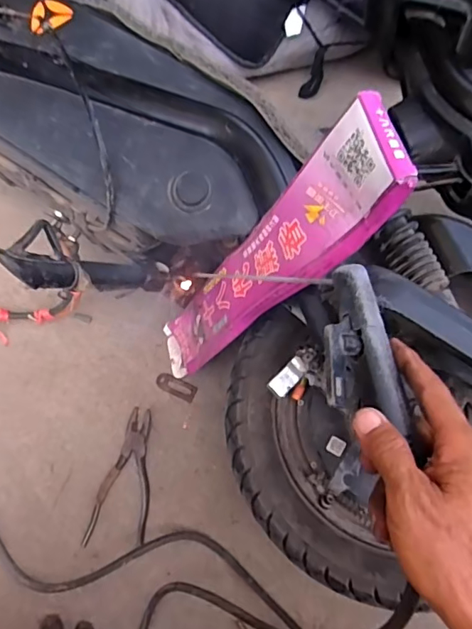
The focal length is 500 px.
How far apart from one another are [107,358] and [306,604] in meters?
0.447

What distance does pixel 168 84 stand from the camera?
56.6 cm

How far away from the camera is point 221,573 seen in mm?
674

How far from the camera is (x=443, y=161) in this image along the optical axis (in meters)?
0.608

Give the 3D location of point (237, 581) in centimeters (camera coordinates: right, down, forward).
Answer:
(0.1, 35.5, 67.0)

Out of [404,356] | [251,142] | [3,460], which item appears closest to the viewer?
[404,356]

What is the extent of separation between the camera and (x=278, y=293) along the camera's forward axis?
493 millimetres

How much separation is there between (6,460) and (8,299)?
249mm

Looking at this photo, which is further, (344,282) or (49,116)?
(49,116)

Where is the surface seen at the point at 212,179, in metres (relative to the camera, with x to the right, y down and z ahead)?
(-0.024, -0.142, 0.533)

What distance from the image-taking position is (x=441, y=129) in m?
0.593

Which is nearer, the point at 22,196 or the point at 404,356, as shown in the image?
the point at 404,356

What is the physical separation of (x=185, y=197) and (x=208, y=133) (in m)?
0.076

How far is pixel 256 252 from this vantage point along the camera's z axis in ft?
1.737

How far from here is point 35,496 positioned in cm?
70.9

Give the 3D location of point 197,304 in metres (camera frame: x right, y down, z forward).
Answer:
(-0.050, -0.013, 0.645)

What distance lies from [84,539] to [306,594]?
0.310m

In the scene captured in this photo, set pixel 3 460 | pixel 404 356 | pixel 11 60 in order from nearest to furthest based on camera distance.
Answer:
pixel 404 356, pixel 11 60, pixel 3 460

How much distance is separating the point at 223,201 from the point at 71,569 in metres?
0.520

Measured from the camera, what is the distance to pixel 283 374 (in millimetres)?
513

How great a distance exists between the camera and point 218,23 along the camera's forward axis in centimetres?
84.4

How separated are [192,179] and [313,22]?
19.84 inches

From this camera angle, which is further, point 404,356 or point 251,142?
point 251,142
